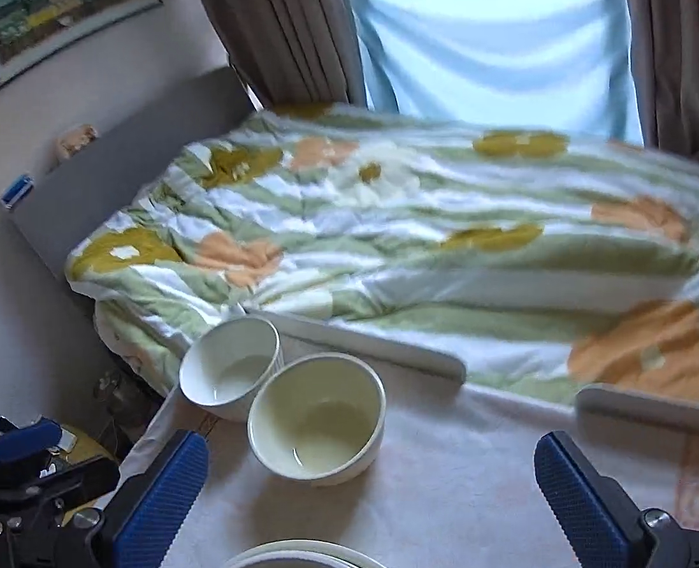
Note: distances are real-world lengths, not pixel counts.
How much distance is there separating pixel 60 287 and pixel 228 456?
104.8cm

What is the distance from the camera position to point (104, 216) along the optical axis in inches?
42.18

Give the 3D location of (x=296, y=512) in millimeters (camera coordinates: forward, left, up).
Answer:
(288, 47, -190)

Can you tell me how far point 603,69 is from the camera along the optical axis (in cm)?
96.8

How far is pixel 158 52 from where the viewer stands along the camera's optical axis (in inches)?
47.21

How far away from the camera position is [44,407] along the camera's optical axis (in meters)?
1.003

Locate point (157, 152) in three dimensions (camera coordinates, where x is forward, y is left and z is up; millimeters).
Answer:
(1212, 677, 475)

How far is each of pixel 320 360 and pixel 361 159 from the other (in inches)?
33.73

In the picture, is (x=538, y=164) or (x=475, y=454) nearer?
(x=475, y=454)

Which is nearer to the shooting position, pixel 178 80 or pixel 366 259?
pixel 366 259

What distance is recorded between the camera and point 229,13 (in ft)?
4.166

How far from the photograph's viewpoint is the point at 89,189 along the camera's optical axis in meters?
1.021

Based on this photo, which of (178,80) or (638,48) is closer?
(638,48)

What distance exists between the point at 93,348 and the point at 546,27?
1883mm

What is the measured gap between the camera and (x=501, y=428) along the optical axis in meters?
0.294

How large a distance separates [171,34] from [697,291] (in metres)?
1.806

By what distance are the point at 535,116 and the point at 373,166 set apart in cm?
67.0

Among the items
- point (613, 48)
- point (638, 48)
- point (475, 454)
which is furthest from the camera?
point (613, 48)

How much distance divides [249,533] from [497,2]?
1495 mm

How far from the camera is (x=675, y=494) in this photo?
0.195 metres

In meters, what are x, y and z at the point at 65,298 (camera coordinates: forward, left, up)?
(1.044, 0.934, -0.019)

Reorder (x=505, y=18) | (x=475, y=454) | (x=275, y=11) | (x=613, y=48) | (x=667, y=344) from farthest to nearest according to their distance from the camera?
(x=275, y=11) > (x=505, y=18) > (x=613, y=48) > (x=667, y=344) > (x=475, y=454)

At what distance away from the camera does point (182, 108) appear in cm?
127.6
